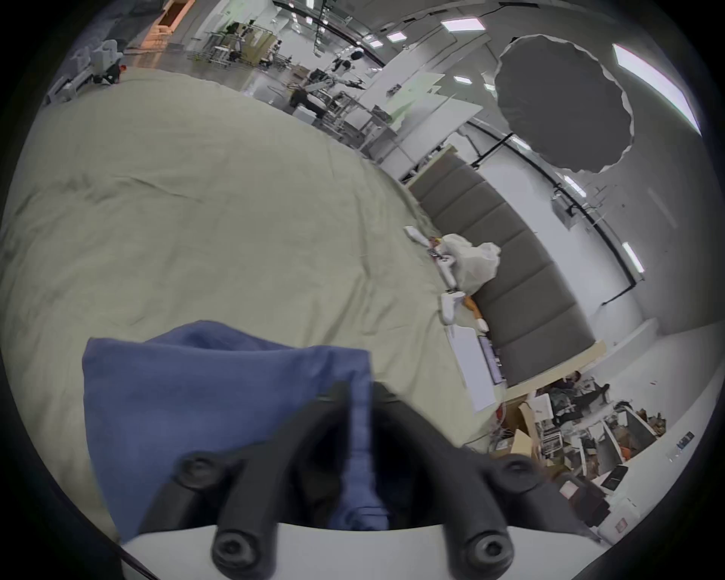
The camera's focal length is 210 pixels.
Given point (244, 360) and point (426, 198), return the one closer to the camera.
Point (244, 360).
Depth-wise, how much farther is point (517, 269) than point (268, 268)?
409 millimetres.
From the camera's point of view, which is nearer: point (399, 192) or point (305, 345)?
Point (305, 345).
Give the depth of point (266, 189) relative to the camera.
305 millimetres.
